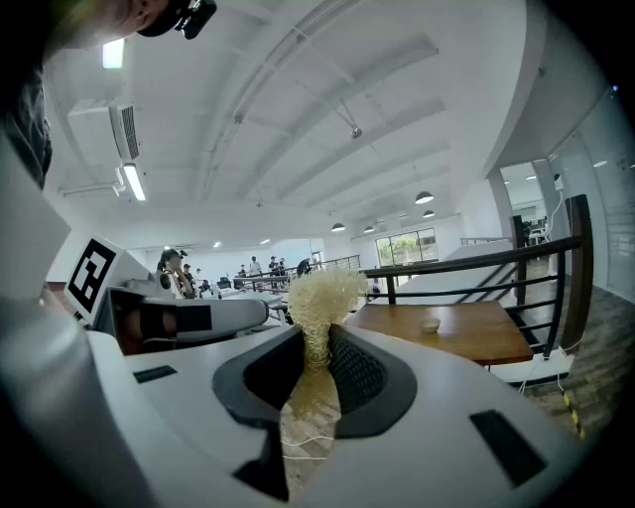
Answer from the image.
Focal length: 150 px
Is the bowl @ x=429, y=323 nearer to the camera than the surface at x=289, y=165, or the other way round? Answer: The bowl @ x=429, y=323 is the nearer one.
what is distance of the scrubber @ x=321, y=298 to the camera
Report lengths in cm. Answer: It's about 10 centimeters away.
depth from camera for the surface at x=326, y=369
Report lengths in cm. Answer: Maybe 9 centimeters.
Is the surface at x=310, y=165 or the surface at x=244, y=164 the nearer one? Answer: The nearer one is the surface at x=244, y=164.
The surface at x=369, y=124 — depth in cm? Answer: The depth is 257 centimeters.
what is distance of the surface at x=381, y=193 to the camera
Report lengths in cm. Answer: Approximately 518 centimeters.
